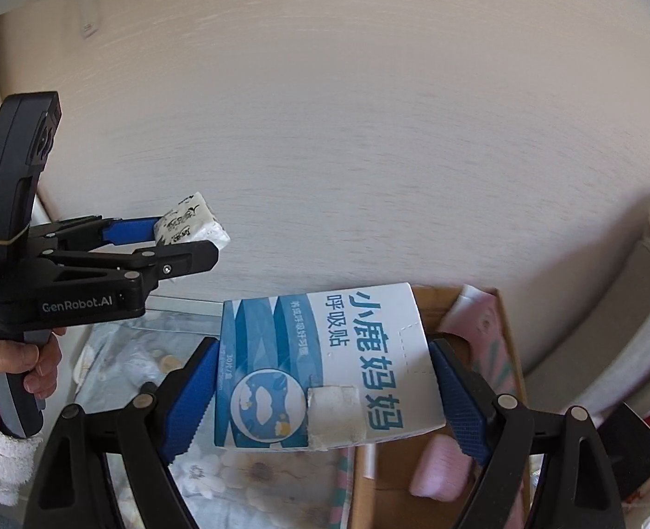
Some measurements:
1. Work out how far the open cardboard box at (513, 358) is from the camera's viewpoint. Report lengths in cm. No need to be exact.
25 cm
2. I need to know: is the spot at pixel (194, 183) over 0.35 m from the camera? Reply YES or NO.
NO
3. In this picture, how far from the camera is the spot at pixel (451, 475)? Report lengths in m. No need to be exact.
0.22 m
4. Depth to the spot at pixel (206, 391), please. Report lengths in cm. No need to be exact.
9 cm
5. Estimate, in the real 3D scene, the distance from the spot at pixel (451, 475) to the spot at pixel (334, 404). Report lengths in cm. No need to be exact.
25 cm
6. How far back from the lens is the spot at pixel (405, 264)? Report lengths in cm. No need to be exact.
32 cm
